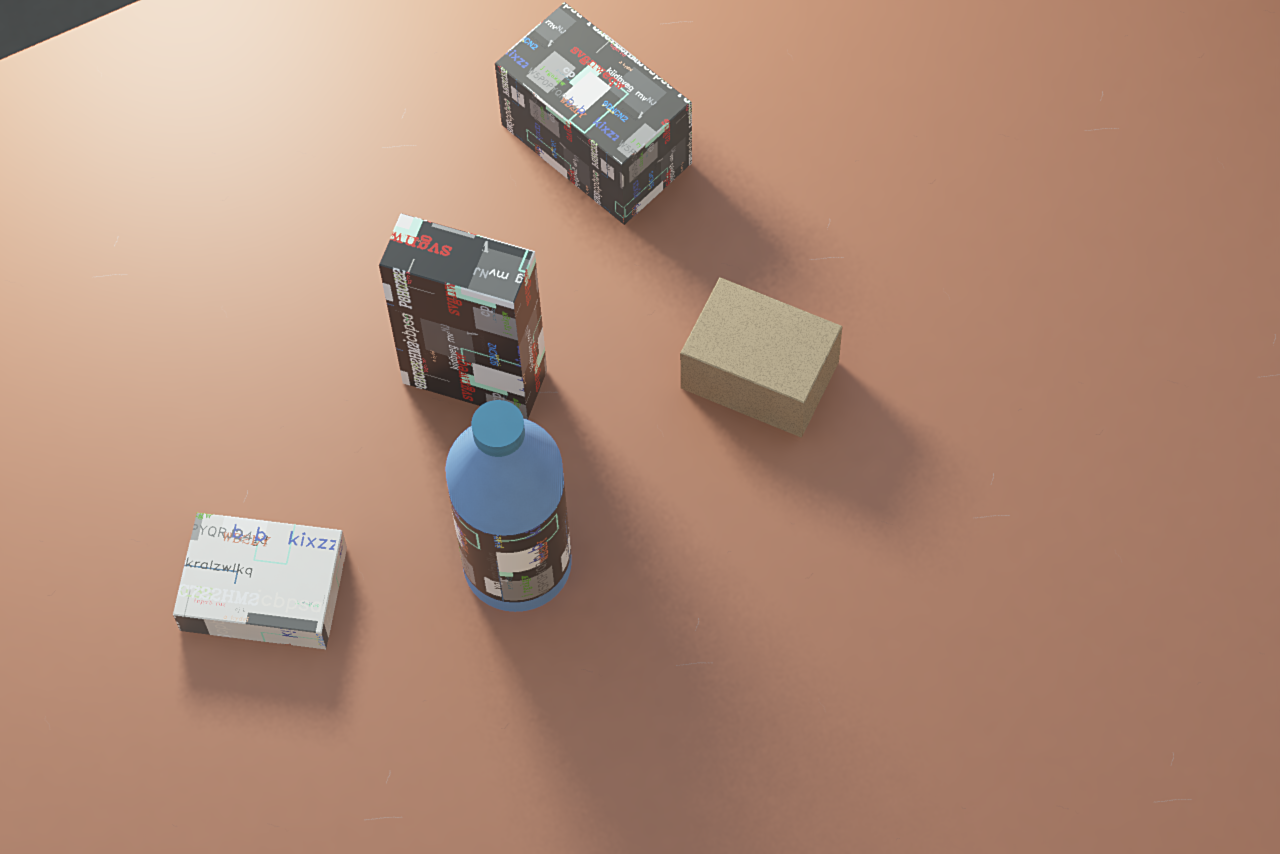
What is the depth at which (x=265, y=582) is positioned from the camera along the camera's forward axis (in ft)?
5.750

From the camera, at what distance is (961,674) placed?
5.732ft

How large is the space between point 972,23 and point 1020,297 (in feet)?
0.717

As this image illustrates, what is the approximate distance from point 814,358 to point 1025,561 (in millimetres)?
185

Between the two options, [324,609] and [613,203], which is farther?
[613,203]

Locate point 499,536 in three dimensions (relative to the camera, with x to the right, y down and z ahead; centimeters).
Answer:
(-8.3, 6.5, 166.8)

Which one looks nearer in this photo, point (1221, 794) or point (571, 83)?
point (1221, 794)

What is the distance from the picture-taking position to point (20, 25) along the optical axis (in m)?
2.921

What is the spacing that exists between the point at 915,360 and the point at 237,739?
1.642 ft

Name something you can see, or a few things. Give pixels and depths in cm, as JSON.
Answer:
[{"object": "box", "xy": [464, 314], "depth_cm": 172.4}]

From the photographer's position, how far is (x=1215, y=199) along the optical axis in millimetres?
1895

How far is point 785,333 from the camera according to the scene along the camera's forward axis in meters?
1.798

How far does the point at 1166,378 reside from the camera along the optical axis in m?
1.836

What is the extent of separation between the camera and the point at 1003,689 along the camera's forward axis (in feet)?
5.716

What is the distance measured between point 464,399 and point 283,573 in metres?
0.172

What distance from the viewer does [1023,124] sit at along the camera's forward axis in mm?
1924

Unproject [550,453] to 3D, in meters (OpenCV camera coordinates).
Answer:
(-0.052, 0.016, 1.655)

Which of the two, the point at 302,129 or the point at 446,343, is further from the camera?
the point at 302,129
